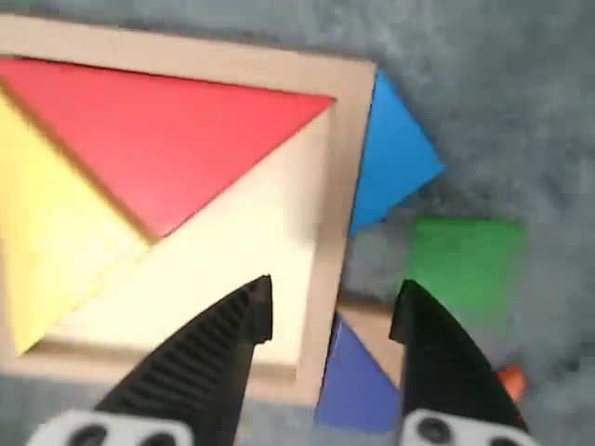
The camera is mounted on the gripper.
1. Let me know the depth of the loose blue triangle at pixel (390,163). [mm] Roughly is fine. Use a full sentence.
From the viewpoint of this photo, the loose blue triangle at pixel (390,163) is 124 millimetres away.
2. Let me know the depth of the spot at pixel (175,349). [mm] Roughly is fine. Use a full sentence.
From the viewpoint of this photo, the spot at pixel (175,349) is 92 millimetres away.
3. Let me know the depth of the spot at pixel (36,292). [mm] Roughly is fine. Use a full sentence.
From the viewpoint of this photo, the spot at pixel (36,292) is 141 millimetres away.
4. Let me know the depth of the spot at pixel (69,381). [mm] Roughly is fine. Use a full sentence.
From the viewpoint of this photo, the spot at pixel (69,381) is 164 millimetres away.
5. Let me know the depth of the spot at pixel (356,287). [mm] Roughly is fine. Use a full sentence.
From the viewpoint of this photo, the spot at pixel (356,287) is 149 millimetres away.
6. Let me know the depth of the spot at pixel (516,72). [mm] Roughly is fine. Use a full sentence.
From the viewpoint of this photo, the spot at pixel (516,72) is 122 millimetres away.
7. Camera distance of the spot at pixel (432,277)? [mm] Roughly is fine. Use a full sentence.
The camera depth at the spot at pixel (432,277) is 138 millimetres.
